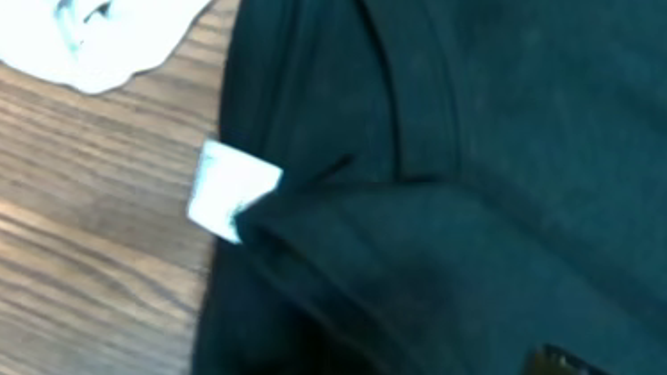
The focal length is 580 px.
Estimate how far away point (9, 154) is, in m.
0.207
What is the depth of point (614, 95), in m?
0.193
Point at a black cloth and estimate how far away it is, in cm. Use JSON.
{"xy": [521, 90], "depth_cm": 19.5}
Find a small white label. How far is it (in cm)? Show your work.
Location: (236, 179)
Endpoints: (208, 228), (246, 153)
Size in pixels = sqrt((246 - 208)^2 + (228 - 153)^2) = 84 px
Real size ≈ 2.7 cm
Depth = focal length * real size / size in pixels = 580 * 2.7 / 84 = 18.6 cm
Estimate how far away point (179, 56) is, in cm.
20.3
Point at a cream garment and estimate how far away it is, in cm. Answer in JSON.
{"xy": [84, 18], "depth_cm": 18.0}
